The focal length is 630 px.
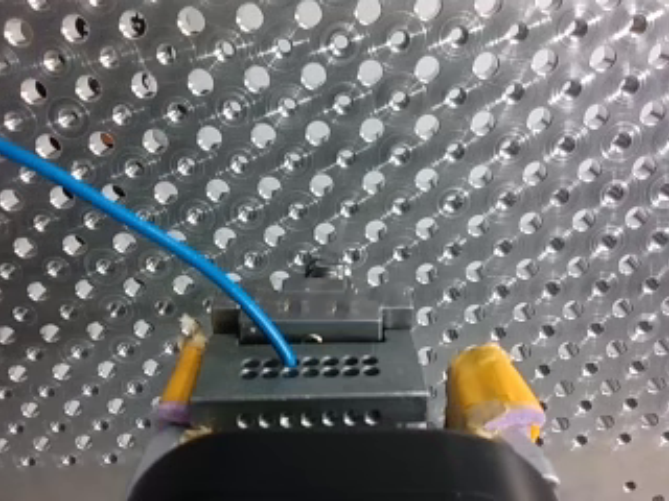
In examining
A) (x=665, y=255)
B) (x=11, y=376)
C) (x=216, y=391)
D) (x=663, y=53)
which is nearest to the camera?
(x=216, y=391)

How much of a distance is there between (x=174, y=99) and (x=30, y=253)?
0.089 metres

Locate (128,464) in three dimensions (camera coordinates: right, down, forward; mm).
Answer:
(-98, 102, 297)

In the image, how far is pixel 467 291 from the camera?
25.6 centimetres

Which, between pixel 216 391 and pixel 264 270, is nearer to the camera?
pixel 216 391

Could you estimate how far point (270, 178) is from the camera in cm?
23.8

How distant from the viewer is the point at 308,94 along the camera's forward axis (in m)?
0.225

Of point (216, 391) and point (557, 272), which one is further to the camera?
point (557, 272)

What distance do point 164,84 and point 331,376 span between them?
14.2 cm

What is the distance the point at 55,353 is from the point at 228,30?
0.156m

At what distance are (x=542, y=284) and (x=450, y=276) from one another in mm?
37

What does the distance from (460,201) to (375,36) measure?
2.69 inches

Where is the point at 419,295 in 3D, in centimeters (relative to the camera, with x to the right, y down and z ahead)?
(3.5, 1.8, 25.7)

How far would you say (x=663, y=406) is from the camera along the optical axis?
27.7cm

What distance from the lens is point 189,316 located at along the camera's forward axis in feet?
0.864

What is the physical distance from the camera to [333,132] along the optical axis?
0.230m

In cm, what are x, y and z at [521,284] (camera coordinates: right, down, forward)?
(7.6, 1.4, 25.4)

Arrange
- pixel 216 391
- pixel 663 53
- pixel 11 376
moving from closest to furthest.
pixel 216 391 → pixel 663 53 → pixel 11 376

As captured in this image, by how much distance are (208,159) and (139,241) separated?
0.147 feet

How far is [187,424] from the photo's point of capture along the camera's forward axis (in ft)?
0.402

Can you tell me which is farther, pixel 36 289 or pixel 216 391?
pixel 36 289

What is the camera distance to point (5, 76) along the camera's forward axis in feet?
0.737

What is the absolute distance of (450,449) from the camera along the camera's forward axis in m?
0.090
